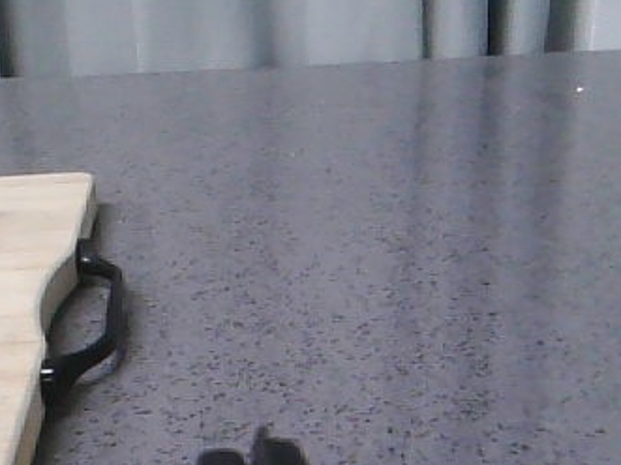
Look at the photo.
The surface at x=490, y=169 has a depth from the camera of 0.497 m.
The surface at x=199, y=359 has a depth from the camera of 0.316 m.
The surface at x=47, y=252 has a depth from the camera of 0.360 m.
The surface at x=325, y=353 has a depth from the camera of 0.320 m.
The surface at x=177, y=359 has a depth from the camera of 0.316 m.
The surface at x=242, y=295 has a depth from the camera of 0.363 m.
